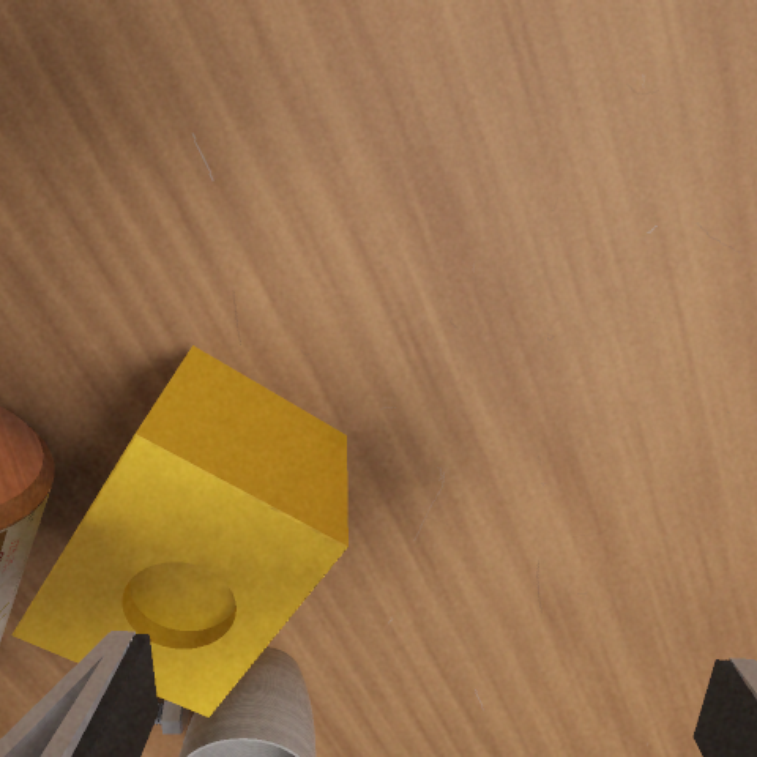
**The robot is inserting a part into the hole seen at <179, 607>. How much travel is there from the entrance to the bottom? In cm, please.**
Roughly 0.6 centimeters

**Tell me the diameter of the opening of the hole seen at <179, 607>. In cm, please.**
Roughly 2.9 centimeters

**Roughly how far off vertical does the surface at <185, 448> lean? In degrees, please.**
Roughly 0°

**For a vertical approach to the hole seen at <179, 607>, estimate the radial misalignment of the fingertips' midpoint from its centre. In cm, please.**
Roughly 6.3 centimeters

